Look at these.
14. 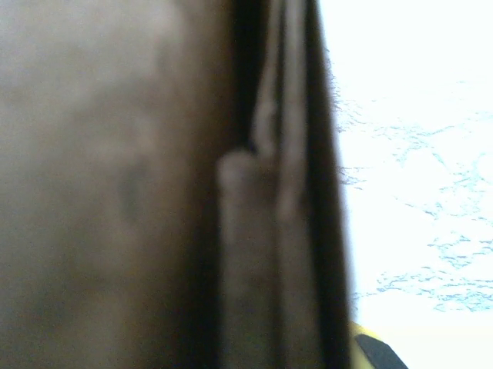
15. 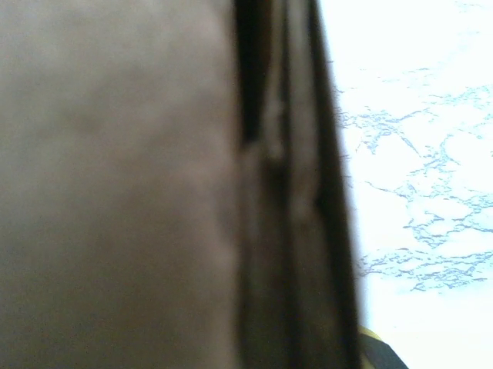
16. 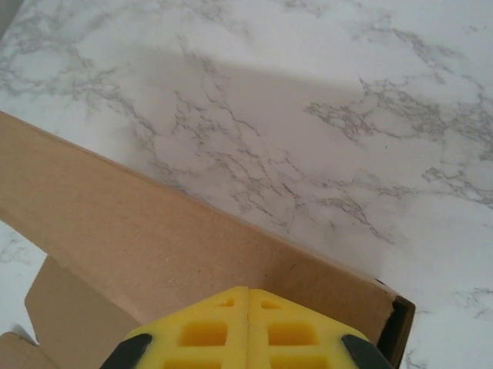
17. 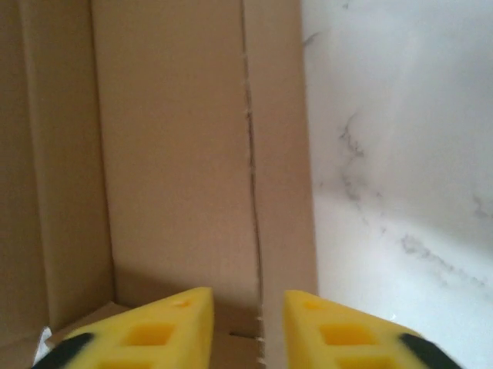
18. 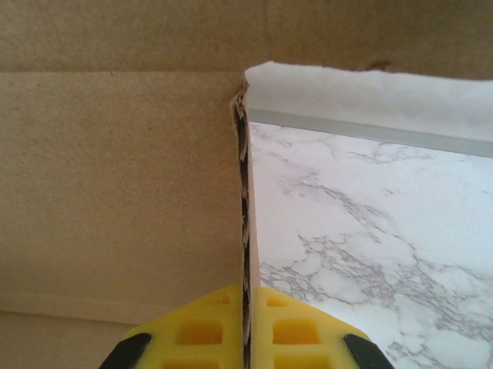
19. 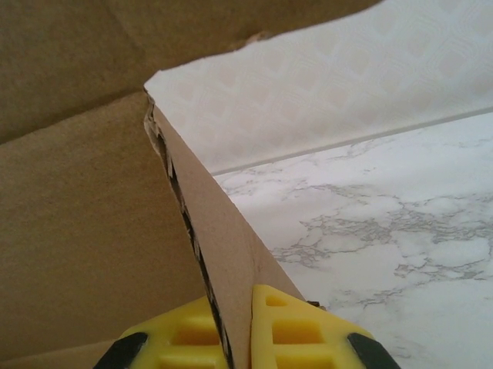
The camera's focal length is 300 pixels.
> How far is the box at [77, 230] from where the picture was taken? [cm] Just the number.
12.9
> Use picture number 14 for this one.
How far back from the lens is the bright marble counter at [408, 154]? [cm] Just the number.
18.2
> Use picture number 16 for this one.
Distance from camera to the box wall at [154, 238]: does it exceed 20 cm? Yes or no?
No.
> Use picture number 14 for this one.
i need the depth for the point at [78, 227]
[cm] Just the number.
17.5
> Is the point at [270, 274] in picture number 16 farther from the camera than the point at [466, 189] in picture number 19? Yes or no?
No.
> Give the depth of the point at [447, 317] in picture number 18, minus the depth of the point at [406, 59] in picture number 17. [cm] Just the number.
9.7
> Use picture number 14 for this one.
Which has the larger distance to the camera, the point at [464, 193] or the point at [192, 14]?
point at [192, 14]
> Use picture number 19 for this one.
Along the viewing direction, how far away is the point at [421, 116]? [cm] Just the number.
38.4
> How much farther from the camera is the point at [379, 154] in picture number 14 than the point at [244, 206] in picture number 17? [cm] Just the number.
3.1
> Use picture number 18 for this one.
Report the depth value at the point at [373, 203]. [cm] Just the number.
27.4
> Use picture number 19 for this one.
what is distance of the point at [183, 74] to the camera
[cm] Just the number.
40.2
